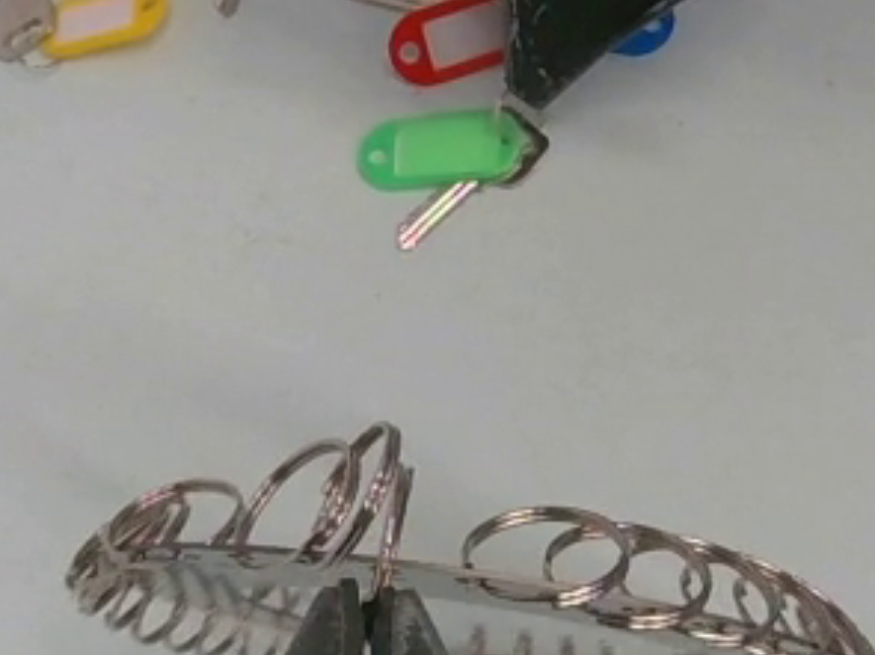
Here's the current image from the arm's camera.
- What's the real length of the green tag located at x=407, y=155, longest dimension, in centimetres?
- Roughly 5.1 centimetres.
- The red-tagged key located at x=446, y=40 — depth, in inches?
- The red-tagged key located at x=446, y=40 sits about 13.6 inches away.
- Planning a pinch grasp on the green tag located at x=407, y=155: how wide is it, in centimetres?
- Maybe 2.3 centimetres.
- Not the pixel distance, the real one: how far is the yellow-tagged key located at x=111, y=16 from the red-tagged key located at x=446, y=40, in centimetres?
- 11.1 centimetres
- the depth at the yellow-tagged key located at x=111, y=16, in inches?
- It's about 14.6 inches away.
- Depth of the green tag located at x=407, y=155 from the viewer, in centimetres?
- Somewhere near 34.5 centimetres.
